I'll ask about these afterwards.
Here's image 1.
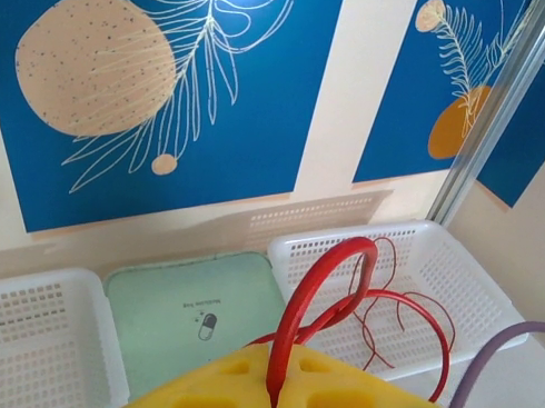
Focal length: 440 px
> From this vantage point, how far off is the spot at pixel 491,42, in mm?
731
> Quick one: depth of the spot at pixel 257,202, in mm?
745
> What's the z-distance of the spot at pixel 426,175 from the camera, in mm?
901
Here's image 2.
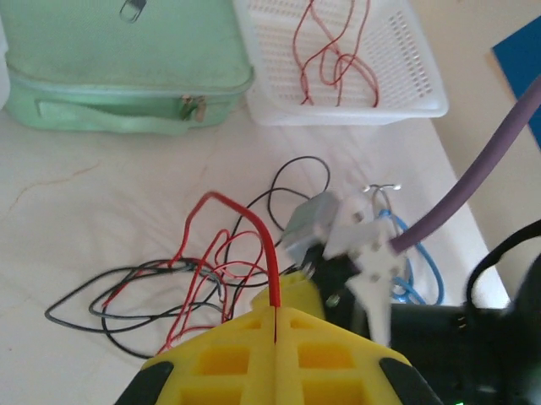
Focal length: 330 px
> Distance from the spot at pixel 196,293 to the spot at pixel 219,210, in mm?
103
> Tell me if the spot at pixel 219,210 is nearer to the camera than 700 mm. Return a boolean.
True
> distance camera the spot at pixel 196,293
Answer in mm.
369
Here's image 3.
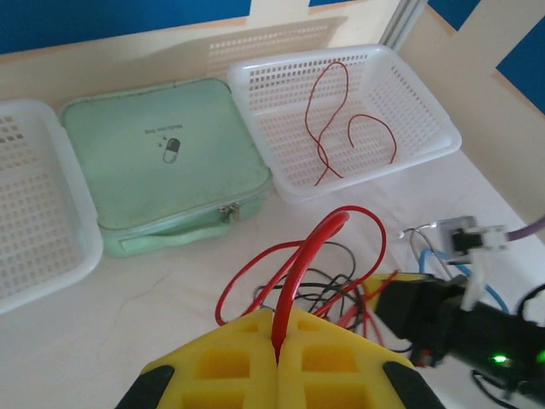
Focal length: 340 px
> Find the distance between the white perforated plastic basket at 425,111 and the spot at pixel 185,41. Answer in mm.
439
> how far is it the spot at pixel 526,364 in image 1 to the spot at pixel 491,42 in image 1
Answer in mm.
540
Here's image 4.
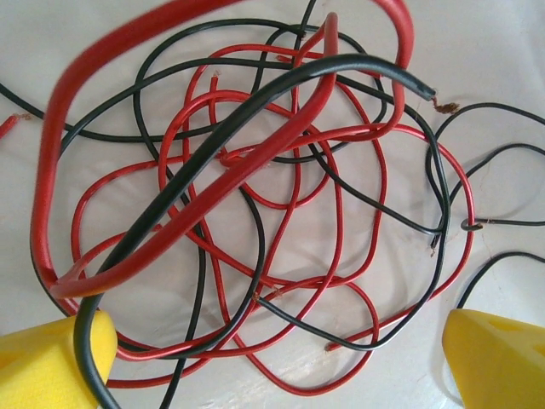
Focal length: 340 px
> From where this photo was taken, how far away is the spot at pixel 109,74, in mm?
162
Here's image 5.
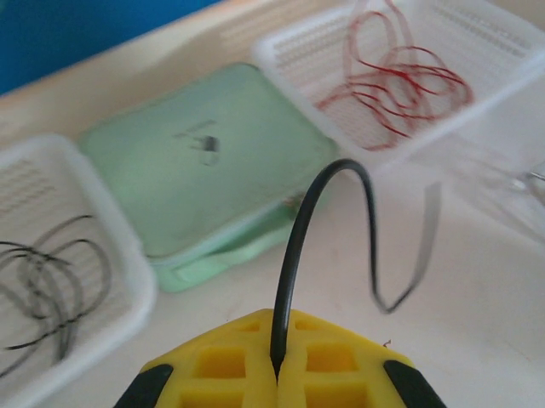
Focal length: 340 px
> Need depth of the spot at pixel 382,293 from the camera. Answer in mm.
371
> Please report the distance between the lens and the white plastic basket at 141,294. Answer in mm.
274
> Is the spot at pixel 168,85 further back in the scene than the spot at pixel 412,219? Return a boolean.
True
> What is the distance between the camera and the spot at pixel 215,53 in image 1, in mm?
541
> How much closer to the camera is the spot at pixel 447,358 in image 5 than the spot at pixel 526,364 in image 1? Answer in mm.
392
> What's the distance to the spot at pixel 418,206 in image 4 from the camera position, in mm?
220
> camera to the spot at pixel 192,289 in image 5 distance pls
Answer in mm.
382
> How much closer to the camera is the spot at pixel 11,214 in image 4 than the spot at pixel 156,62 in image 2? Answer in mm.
191
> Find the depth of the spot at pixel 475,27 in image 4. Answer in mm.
257
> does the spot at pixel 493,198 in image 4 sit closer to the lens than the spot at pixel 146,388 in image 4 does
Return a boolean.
False
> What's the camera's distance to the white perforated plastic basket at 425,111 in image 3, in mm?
608
